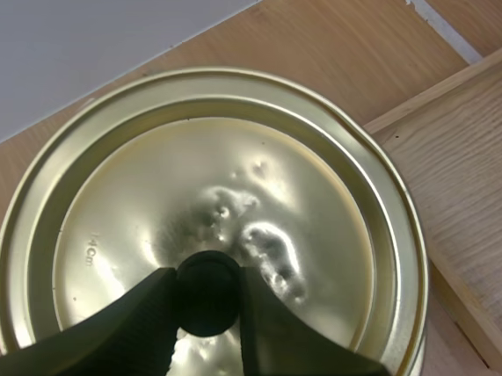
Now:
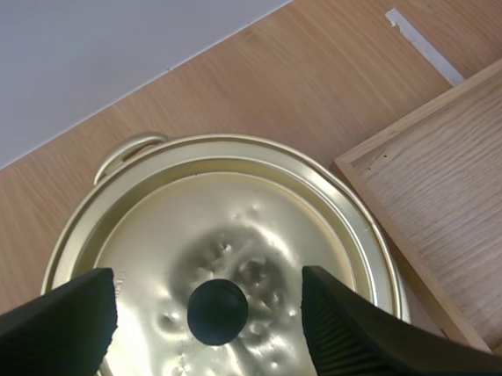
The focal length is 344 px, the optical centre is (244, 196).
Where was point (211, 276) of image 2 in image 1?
[203, 246]
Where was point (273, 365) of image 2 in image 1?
hidden
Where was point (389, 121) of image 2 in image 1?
[402, 102]
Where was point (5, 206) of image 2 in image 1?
out of view
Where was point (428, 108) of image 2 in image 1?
[445, 85]
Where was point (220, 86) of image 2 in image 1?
[224, 63]
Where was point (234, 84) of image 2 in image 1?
[239, 62]
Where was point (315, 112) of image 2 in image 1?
[323, 91]
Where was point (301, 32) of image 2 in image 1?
[311, 10]
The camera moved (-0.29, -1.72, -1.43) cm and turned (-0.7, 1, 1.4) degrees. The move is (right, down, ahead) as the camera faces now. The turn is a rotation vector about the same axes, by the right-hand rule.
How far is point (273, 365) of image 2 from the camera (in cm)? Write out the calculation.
Same point in image 1: hidden, so can't triangulate
Depth ≈ 15.7 cm
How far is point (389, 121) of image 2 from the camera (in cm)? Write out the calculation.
Same point in image 1: (402, 102)
Lens distortion: small
Without the rotation = (402, 102) rotated by (0.7, -1, -1.4) degrees = (393, 94)
Parallax in y = 94 - 121 = -27 px
Pixels from centre = 94 - 196 = -102 px
Depth = (focal length * move down - pixels from centre * move ahead) / parallax = (344 * (-1.72) - (-102) * (-1.43)) / (-27) = (-591.68 - 145.86) / (-27) = -737.54 / (-27) = 27.3 cm
